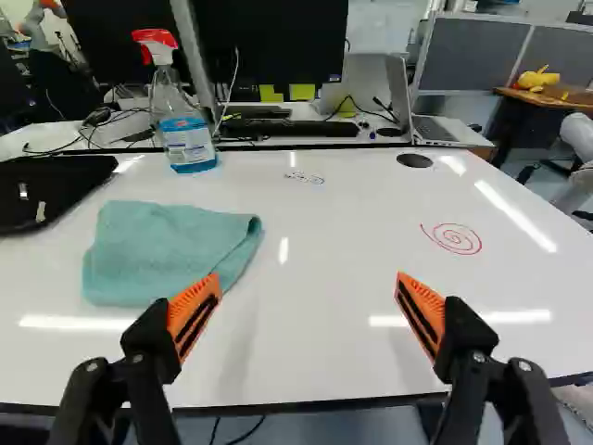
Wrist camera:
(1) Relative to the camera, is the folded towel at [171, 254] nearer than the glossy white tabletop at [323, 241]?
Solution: Yes.
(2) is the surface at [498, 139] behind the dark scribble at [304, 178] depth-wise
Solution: Yes.
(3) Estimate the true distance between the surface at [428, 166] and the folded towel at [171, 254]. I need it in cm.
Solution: 58
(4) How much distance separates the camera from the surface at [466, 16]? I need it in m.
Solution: 1.59
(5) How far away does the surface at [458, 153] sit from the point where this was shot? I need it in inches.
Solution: 24
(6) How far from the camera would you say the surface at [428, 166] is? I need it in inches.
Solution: 22
